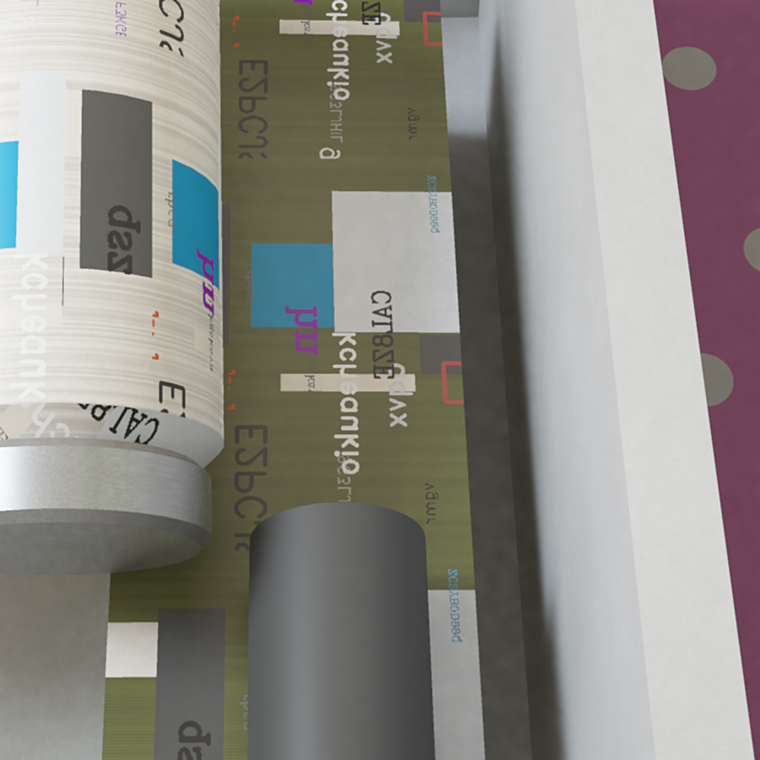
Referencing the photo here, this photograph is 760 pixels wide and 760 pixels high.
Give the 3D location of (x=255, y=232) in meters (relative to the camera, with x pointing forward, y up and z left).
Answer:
(0.387, 0.033, 0.028)

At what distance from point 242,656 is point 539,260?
0.10m

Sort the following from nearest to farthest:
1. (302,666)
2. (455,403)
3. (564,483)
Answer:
1. (302,666)
2. (564,483)
3. (455,403)

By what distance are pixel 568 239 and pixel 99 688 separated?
0.562 ft

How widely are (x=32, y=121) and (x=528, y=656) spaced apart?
174 mm

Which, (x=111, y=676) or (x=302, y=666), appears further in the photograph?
(x=111, y=676)

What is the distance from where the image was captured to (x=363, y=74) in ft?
1.34

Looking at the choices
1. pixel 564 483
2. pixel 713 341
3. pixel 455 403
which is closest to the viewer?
pixel 564 483

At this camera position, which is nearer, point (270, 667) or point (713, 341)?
point (270, 667)

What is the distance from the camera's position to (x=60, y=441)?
0.985 ft

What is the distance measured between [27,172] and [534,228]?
0.369 feet

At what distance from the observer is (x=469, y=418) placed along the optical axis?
1.461ft

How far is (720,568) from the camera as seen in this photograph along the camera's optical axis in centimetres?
24.7

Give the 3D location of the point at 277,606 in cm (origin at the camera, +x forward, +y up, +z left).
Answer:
(31.4, -4.1, 1.8)

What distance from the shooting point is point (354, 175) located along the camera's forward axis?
396mm

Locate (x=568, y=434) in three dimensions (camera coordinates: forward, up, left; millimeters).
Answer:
(319, -10, -35)

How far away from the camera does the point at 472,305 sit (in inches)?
18.16

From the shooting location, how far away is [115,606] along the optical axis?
34.3 cm

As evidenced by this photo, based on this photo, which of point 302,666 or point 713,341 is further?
point 713,341

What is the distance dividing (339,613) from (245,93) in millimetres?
147

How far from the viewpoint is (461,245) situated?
18.51 inches

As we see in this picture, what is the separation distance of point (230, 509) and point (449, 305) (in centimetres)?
6.8

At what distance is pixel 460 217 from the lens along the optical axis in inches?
18.68
